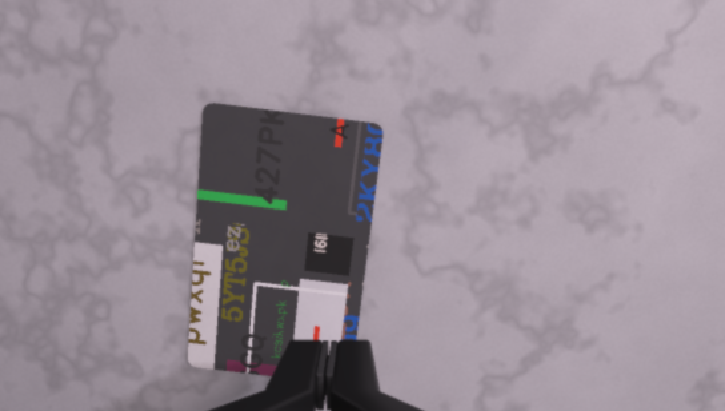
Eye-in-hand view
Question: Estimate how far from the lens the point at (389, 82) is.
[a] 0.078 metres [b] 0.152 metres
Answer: b

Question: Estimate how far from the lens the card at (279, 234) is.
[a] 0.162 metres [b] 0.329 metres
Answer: a

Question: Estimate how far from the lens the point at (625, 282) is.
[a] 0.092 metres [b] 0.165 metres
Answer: b

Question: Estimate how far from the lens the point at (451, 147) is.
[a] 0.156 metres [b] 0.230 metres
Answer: a

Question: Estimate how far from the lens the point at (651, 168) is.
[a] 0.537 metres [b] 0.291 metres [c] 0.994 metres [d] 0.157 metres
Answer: d

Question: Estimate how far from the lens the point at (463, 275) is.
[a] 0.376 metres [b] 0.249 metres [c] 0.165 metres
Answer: c

